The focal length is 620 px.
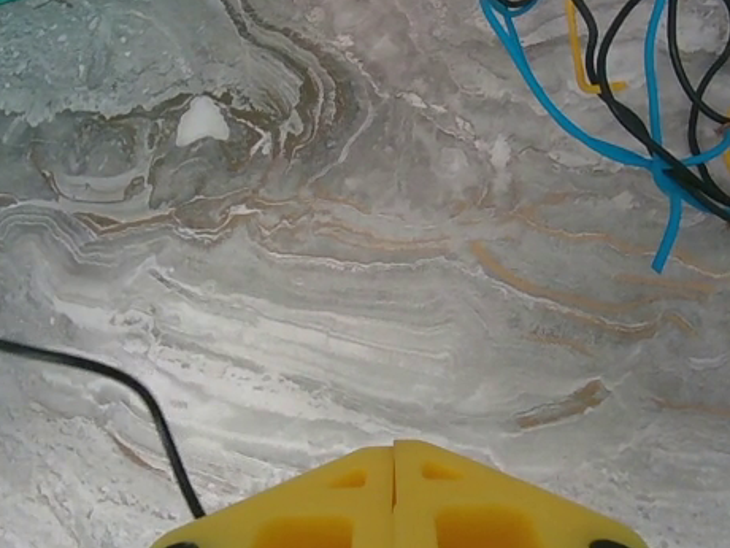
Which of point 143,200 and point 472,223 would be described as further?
point 143,200

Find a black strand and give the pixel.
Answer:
(69, 361)

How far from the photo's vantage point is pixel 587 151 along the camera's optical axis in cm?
16.6

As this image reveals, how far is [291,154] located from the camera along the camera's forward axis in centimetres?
20.0

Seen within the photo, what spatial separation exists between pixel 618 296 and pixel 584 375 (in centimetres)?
2.2

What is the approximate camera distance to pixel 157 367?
0.21 metres

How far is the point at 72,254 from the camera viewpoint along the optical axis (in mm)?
228

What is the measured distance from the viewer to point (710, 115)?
0.482 feet

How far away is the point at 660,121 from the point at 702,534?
103mm

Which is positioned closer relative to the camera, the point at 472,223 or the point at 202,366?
the point at 472,223

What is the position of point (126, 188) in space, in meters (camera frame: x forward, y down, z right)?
(0.223, -0.031, -0.085)

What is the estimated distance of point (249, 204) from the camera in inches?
7.99

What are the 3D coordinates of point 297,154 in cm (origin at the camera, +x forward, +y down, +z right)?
(19.9, -3.8, -2.2)

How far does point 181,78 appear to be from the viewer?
0.722ft

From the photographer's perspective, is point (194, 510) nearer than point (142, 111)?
Yes

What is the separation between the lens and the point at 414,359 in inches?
6.94

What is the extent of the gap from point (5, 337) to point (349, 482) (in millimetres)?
201

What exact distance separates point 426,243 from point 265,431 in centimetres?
7.4
